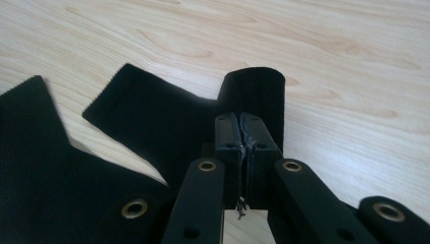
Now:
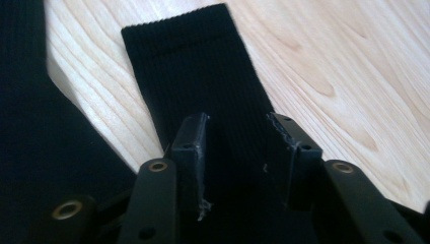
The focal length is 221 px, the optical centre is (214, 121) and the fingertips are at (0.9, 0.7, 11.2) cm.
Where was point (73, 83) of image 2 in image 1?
[84, 145]
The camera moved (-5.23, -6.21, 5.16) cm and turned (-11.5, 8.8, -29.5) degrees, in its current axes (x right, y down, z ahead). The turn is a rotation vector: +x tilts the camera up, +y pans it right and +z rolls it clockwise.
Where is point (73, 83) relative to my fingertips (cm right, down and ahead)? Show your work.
Match in image 1: (84, 145)
Lens distortion: small
Without the rotation = (84, 145) rotated by (11.5, -8.8, 29.5) degrees = (48, 16)
Shift in y = 16 - 83 = -67 px
Pixels from centre = 16 - 121 = -105 px
Depth = (focal length * move down - pixels from centre * move ahead) / shift = (221 * (-6.21) - (-105) * 5.16) / (-67) = (-1372.41 - (-541.8)) / (-67) = -830.61 / (-67) = 12.4 cm
Right of the camera = (x - centre x) * depth / focal length = (73 - 214) * 12.4 / 221 = -7.9 cm
Down from the camera = (y - centre y) * depth / focal length = (83 - 121) * 12.4 / 221 = -2.1 cm
Offset = (right, down, depth) - fingertips = (-7.9, -2.1, 12.4) - (0.9, 0.7, 11.2) = (-8.8, -2.8, 1.2) cm
Would closing now pinch that exact spot? no
